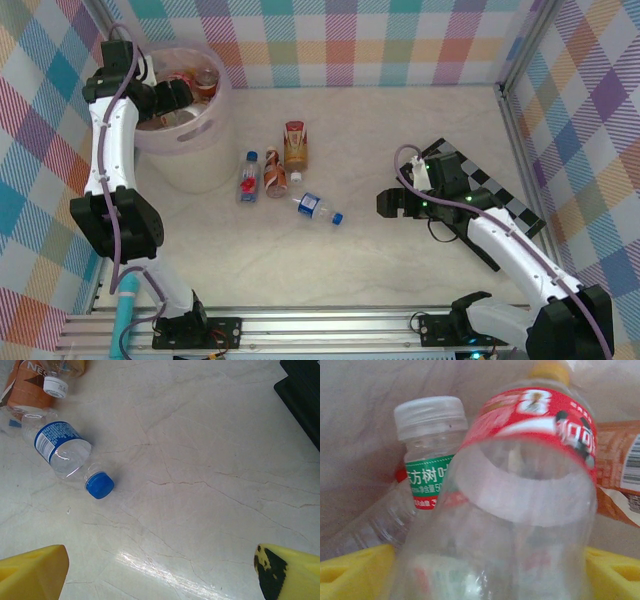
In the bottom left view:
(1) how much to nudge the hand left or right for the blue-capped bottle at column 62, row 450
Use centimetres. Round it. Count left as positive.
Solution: +12
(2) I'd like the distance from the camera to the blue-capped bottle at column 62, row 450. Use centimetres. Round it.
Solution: 24
